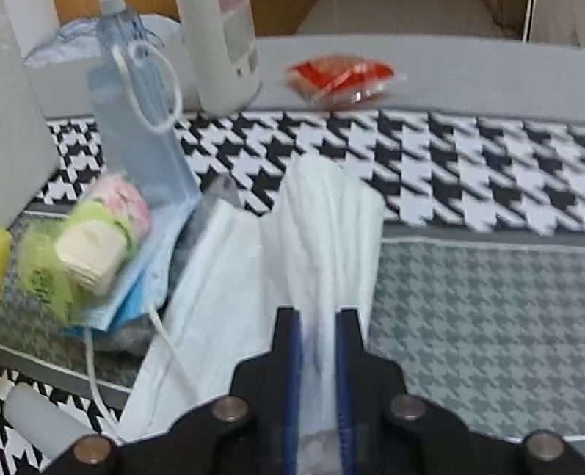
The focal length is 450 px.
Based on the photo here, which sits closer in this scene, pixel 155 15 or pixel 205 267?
pixel 205 267

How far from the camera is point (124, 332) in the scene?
176 millimetres

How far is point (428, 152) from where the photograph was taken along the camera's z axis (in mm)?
276

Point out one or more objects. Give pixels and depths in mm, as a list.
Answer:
- houndstooth table (536,175): 248 mm

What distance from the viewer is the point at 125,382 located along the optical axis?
187mm

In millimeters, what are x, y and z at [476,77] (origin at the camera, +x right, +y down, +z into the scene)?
(156, -135, 343)

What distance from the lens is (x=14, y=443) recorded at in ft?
0.543

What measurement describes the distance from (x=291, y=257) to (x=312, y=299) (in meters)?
0.016

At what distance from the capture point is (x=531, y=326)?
7.03 inches

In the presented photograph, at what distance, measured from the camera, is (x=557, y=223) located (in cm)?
21.8

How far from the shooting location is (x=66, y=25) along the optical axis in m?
1.379

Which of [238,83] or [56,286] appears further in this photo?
[238,83]

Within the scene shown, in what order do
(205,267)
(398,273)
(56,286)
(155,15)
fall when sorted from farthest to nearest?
(155,15) > (398,273) > (205,267) > (56,286)

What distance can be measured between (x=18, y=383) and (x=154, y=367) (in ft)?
0.287

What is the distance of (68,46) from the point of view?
50.58 inches

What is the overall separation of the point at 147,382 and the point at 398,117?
0.242 metres

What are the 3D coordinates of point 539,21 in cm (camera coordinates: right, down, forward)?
(104.1, -89.9, 152.8)

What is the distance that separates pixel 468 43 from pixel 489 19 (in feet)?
8.514
